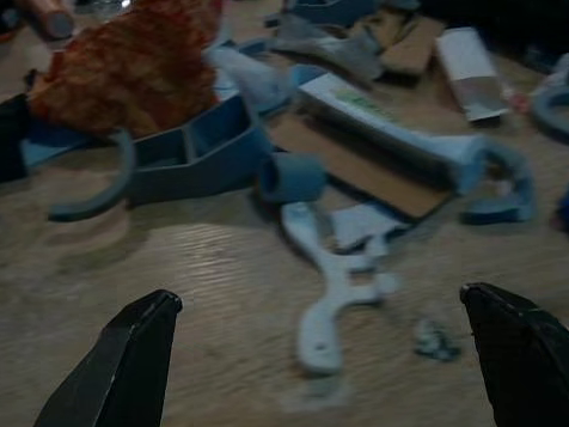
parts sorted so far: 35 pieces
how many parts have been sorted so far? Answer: 35 pieces
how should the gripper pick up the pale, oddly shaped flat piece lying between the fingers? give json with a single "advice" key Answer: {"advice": "close the fingers gently across its narrow middle, staying low because it lies flat on the table"}
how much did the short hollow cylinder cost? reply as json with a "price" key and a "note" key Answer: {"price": null, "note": "can't tell the price from a photo"}
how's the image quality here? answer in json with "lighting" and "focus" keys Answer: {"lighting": "dim", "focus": "soft and a bit blurry"}
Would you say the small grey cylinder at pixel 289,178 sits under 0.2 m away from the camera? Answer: no
